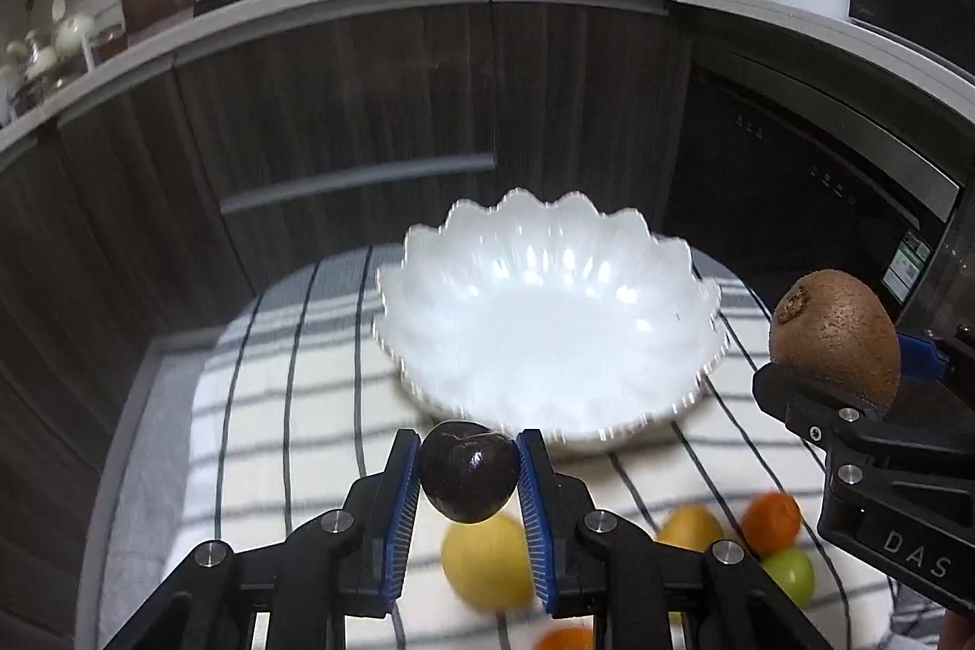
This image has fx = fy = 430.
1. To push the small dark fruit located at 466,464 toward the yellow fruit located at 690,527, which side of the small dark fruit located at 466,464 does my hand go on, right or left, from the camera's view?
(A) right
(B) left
B
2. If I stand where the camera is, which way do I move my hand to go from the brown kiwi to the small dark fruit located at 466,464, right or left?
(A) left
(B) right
A
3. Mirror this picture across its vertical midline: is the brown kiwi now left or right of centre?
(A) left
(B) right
A
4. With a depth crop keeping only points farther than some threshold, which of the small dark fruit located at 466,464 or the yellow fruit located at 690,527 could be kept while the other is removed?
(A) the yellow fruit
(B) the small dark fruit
A
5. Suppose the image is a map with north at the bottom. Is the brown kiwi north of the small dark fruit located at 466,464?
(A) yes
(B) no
B
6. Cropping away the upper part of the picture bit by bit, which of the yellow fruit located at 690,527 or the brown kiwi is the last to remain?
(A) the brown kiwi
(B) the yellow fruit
B
